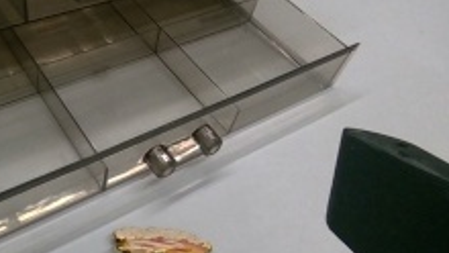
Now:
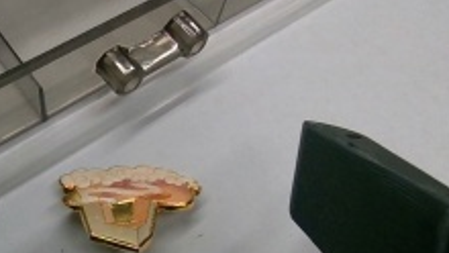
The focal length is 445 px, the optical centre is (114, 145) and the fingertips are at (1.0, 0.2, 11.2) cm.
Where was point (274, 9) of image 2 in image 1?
[271, 125]
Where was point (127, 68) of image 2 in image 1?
[165, 159]
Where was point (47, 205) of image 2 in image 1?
[103, 250]
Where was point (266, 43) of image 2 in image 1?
[264, 149]
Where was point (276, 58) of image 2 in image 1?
[271, 160]
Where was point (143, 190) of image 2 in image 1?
[172, 245]
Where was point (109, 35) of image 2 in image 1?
[156, 137]
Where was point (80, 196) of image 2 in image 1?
[128, 245]
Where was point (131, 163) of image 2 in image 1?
[164, 226]
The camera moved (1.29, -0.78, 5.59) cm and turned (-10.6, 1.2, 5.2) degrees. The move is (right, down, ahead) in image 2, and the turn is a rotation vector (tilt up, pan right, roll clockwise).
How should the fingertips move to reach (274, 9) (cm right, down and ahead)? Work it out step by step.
Same point in image 1: (271, 125)
Lens distortion: small
With the camera's turn undone = (271, 125) rotated by (10.6, -1.2, -5.2) degrees = (259, 27)
Shift in y = 27 - 9 = 18 px
Pixels from centre = 27 - 145 = -118 px
Depth = (focal length * move down - pixels from centre * move ahead) / shift = (445 * (-0.78) - (-118) * 5.59) / 18 = (-347.1 - (-659.62)) / 18 = 312.52 / 18 = 17.4 cm
Right of the camera = (x - centre x) * depth / focal length = (274 - 114) * 17.4 / 445 = 6.3 cm
Down from the camera = (y - centre y) * depth / focal length = (9 - 145) * 17.4 / 445 = -5.3 cm
From the fingertips = (right, down, depth) - fingertips = (6.3, -5.3, 17.4) - (1.0, 0.2, 11.2) = (5.3, -5.5, 6.2) cm
Between the fingers? no
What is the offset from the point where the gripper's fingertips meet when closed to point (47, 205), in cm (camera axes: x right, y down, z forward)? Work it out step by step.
Same point in image 1: (103, 250)
Lens distortion: small
With the camera's turn undone = (103, 250) rotated by (10.6, -1.2, -5.2) degrees = (100, 167)
Shift in x = 100 - 47 = 53 px
Pixels from centre = 100 - 114 = -14 px
Depth = (focal length * move right - pixels from centre * move ahead) / shift = (445 * 1.29 - (-14) * 5.59) / 53 = (574.05 - (-78.26)) / 53 = 652.31 / 53 = 12.3 cm
Right of the camera = (x - centre x) * depth / focal length = (47 - 114) * 12.3 / 445 = -1.9 cm
Down from the camera = (y - centre y) * depth / focal length = (205 - 145) * 12.3 / 445 = 1.7 cm
From the fingertips = (right, down, depth) - fingertips = (-1.9, 1.7, 12.3) - (1.0, 0.2, 11.2) = (-2.9, 1.5, 1.1) cm
Between the fingers? maybe
